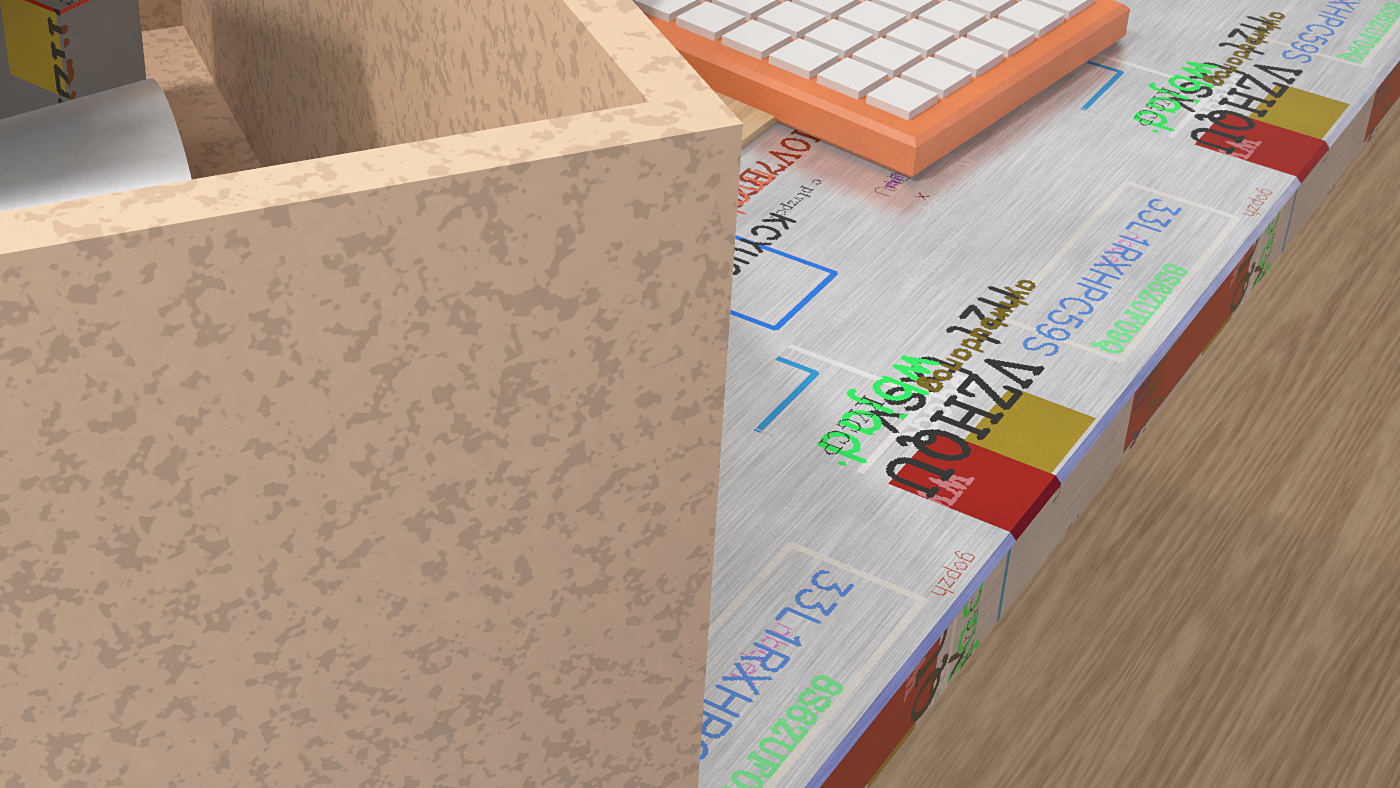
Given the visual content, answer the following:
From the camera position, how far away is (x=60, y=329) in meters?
0.35

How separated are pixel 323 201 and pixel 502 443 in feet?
0.20

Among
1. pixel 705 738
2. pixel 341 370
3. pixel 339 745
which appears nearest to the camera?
pixel 341 370

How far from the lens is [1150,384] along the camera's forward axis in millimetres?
637

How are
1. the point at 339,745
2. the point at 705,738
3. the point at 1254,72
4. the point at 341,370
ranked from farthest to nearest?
the point at 1254,72
the point at 705,738
the point at 339,745
the point at 341,370

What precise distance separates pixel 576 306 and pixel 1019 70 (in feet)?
1.27

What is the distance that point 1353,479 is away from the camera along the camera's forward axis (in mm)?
1885

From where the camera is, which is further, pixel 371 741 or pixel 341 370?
pixel 371 741

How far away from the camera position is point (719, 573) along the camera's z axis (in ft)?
1.81

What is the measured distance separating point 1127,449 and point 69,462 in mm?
354

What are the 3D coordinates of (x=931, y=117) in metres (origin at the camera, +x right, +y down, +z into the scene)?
(0.071, -0.085, 0.711)

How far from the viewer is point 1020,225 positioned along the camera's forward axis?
68.8cm

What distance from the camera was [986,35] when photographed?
751 millimetres

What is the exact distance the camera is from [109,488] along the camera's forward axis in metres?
0.37

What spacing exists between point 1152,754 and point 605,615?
4.102 feet

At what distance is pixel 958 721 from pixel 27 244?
134.8cm

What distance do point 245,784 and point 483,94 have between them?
145 mm

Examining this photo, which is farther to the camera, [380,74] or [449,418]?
[380,74]

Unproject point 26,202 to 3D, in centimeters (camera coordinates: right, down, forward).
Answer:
(-16.3, -4.6, 55.9)

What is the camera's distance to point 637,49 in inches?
15.61

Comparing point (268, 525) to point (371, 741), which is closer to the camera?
point (268, 525)

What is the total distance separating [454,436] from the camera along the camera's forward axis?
15.31 inches

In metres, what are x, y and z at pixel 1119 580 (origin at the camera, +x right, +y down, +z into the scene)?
(0.321, 0.143, 1.766)
